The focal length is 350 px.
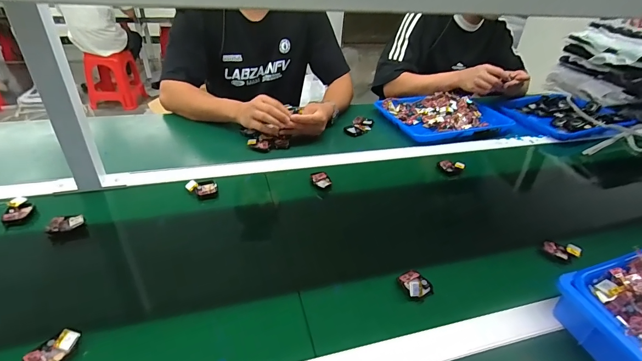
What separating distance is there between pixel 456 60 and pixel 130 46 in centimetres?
231.0

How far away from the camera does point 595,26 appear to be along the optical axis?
3.561 ft

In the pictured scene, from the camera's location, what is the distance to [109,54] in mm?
2411

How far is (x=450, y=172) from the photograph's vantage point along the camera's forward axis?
763 mm

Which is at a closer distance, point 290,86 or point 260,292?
point 260,292

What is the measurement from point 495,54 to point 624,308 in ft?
3.465

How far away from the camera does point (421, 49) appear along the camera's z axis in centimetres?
113.0

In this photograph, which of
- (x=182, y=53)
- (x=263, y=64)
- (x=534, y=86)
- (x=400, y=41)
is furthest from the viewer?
(x=534, y=86)

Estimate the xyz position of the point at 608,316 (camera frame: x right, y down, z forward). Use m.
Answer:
(0.326, 0.155, 0.392)

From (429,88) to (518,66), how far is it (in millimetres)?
417

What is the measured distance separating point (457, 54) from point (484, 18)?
14.4 centimetres

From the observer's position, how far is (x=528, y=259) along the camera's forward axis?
61.7 centimetres

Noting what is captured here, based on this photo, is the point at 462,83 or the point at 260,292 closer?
the point at 260,292

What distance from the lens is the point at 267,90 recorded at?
3.434ft

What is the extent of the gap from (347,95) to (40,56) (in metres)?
0.702

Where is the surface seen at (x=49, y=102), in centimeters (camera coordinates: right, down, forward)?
(-41.5, -11.9, 52.9)

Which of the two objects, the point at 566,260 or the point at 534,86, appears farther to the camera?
the point at 534,86

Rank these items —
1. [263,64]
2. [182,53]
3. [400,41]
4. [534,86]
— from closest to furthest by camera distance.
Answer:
[182,53]
[263,64]
[400,41]
[534,86]

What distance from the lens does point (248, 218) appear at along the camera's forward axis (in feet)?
3.141

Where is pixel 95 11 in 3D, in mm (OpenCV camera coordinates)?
(-1424, -1064, 2178)

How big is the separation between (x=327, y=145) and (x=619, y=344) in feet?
2.058

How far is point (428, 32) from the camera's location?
1120mm

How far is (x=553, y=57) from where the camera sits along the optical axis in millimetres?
1226
